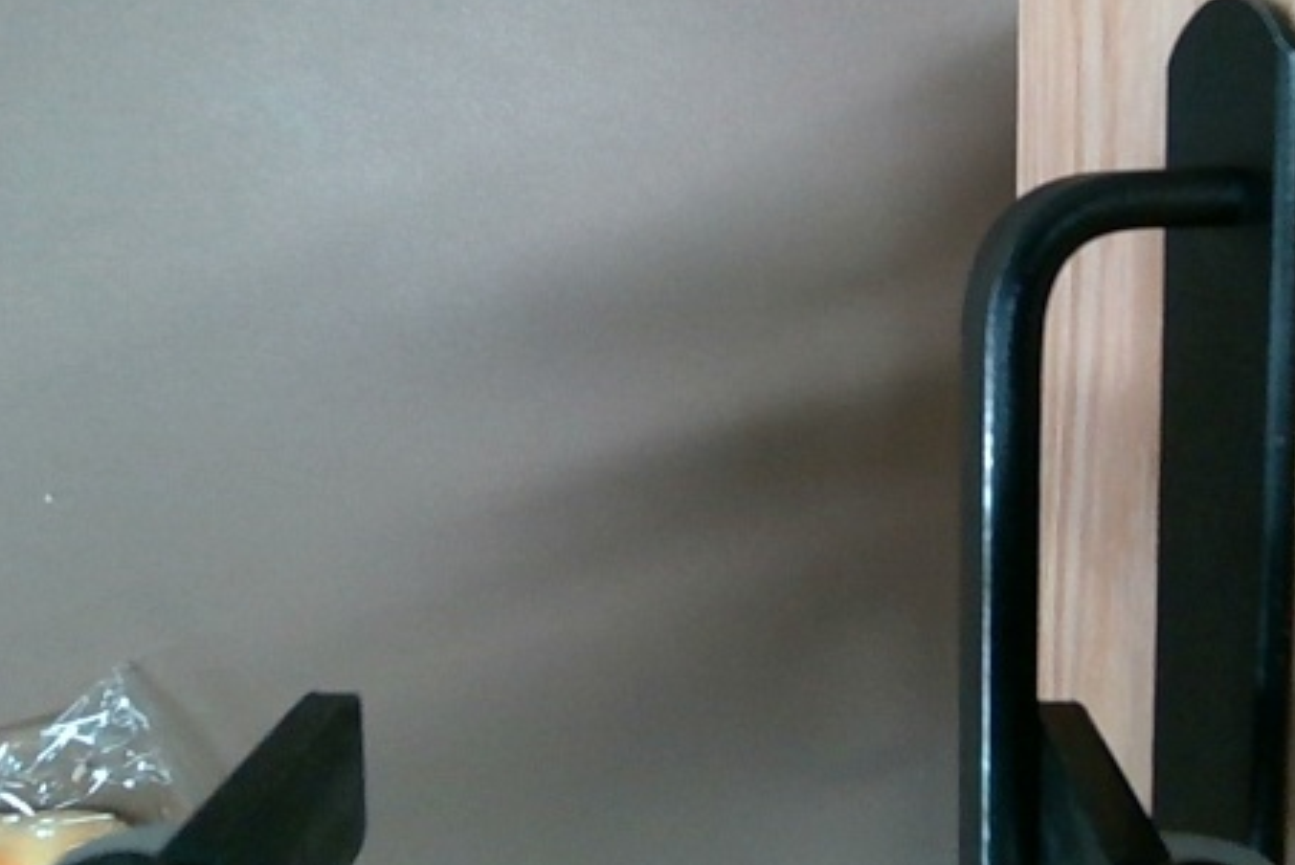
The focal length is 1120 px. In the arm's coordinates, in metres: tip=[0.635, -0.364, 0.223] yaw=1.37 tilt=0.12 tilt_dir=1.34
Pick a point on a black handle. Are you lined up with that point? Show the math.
Black handle: pixel (1003, 550)
Where the gripper would land: (646, 347)
Offset right in the picture ≈ 0.040 m
Offset up in the picture ≈ 0.024 m (as if seen from straight overhead; perspective puts the point's pixel below the landing spot)
Picture right, in the arm's axes = (cos(yaw), sin(yaw)) = (cos(1.37), sin(1.37)) = (0.199, 0.980)
Picture up, in the arm's axes = (-sin(yaw), cos(yaw)) = (-0.980, 0.199)
Move = offset right * picture right + offset up * picture up = 0.040 * (0.199, 0.980) + 0.024 * (-0.980, 0.199) = (-0.016, 0.044) m
Target = tip + move = (0.635, -0.364) + (-0.016, 0.044) = (0.619, -0.320) m
Distance to move = sqrt((-0.016)^2 + 0.044^2) = 0.047 m
Lined up (within 0.02 m)? 0.047 >= 0.02, so no
